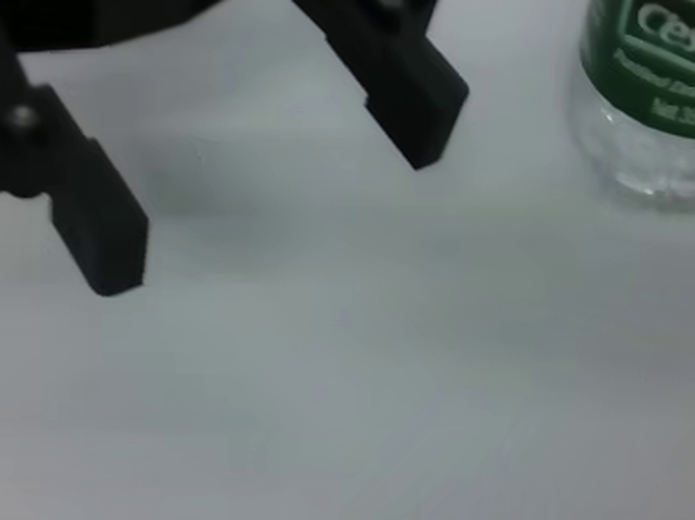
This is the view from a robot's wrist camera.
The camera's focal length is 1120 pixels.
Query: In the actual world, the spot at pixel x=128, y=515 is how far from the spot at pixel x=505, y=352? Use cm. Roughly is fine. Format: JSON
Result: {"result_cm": 9}
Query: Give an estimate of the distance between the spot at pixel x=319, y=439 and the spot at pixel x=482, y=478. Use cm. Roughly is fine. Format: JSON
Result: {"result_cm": 4}
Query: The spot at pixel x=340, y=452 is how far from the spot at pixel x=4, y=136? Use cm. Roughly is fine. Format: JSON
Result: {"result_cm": 12}
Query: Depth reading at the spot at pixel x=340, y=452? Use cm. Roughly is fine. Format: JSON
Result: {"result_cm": 25}
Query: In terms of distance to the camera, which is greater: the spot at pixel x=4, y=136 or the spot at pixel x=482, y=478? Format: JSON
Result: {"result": "spot at pixel x=482, y=478"}
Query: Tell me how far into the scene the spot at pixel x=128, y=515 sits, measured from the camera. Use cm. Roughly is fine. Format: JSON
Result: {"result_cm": 24}
